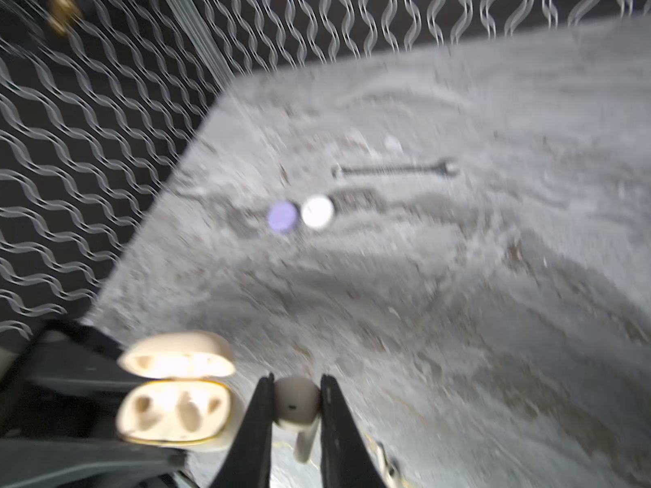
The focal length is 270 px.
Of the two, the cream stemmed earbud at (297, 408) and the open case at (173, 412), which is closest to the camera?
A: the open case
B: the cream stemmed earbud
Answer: B
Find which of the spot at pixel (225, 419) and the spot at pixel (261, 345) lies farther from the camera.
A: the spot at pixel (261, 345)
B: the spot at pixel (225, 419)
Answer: A
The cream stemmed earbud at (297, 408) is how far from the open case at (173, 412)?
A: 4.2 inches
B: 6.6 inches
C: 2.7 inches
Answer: C
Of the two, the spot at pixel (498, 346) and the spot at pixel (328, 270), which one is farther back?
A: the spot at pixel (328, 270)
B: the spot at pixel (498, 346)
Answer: A
